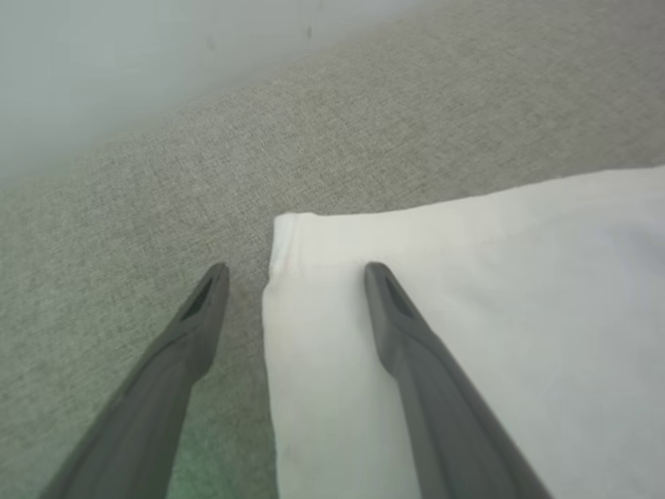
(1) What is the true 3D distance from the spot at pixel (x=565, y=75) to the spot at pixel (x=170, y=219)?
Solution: ~0.182 m
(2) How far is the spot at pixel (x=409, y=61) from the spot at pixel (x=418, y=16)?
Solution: roughly 0.038 m
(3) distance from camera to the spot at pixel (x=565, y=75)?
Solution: Roughly 0.162 m from the viewpoint.
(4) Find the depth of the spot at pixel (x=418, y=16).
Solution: Roughly 0.182 m from the viewpoint.
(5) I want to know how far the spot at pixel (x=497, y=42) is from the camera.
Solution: About 0.173 m.
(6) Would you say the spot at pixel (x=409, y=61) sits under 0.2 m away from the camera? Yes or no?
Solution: yes
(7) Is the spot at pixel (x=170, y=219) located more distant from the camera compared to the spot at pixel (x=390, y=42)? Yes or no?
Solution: no
